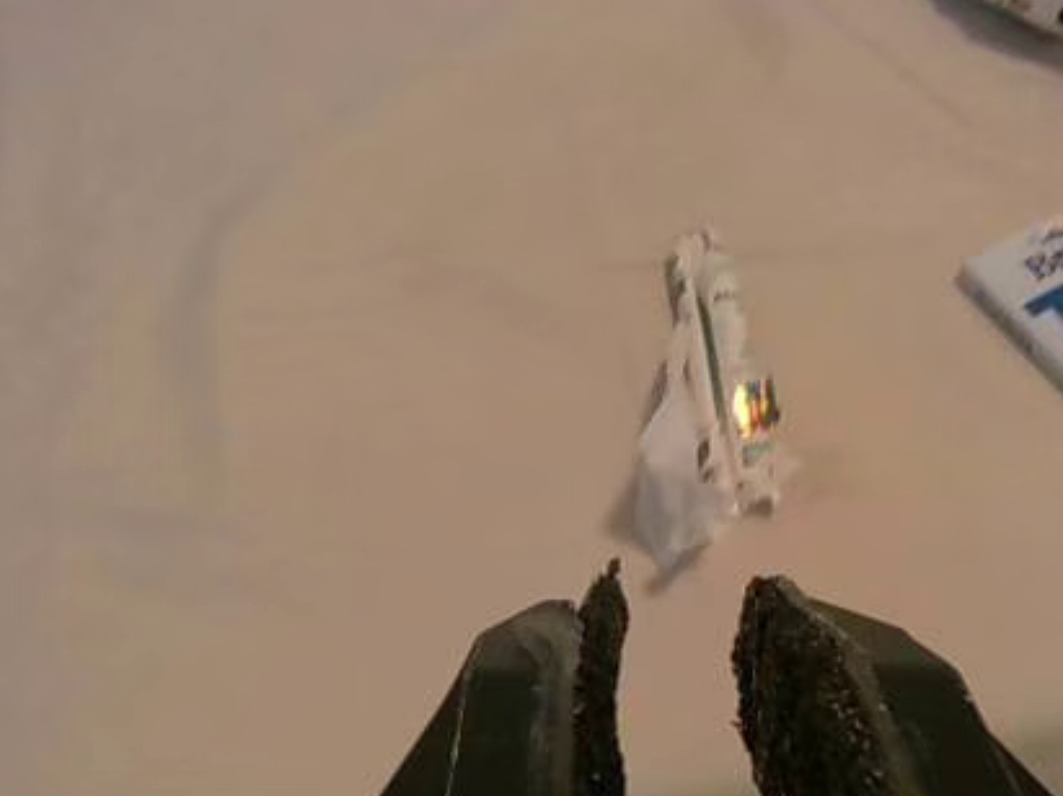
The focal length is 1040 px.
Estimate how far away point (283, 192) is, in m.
0.522
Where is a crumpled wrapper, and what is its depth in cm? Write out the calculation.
Location: (704, 401)
Edge pixels: (647, 403), (779, 432)
Span in the image = √((779 − 647)² + (432 − 403)²) = 135 px
True span ≈ 5.8 cm
Depth = focal length × true span / span in the image = 1040 × 5.8 / 135 = 44.7 cm
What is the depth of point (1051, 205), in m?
0.482
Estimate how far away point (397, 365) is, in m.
0.456
